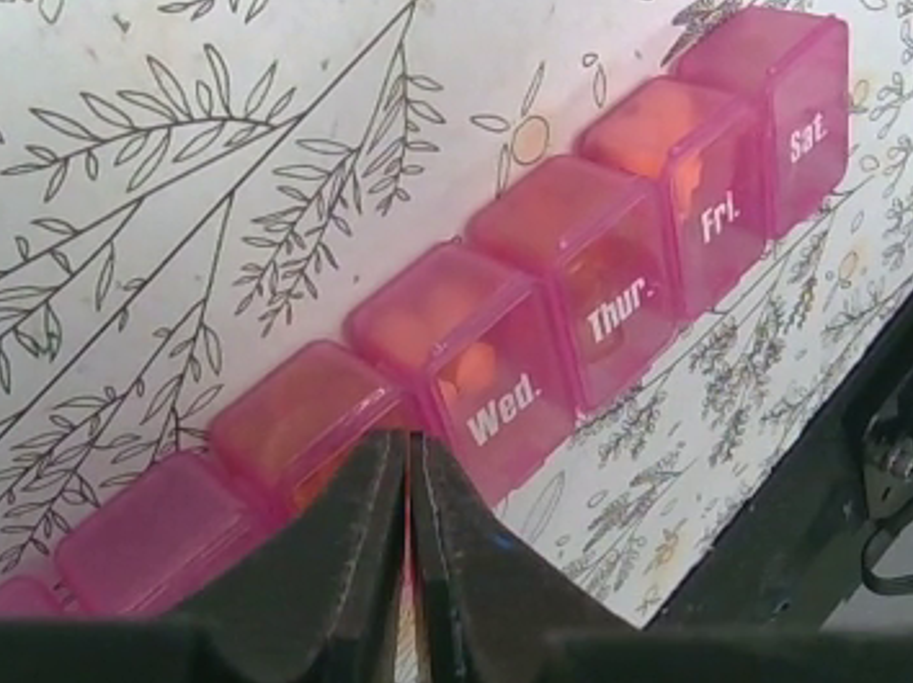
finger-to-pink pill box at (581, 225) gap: 4.9 cm
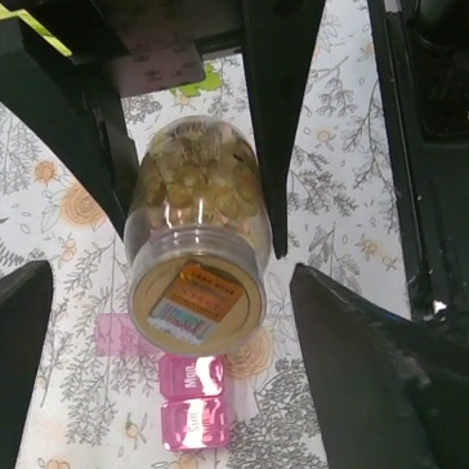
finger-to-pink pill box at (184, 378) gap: 18.2 cm
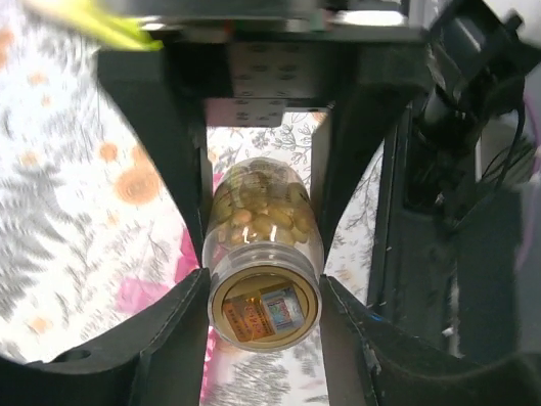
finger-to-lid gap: 1.4 cm
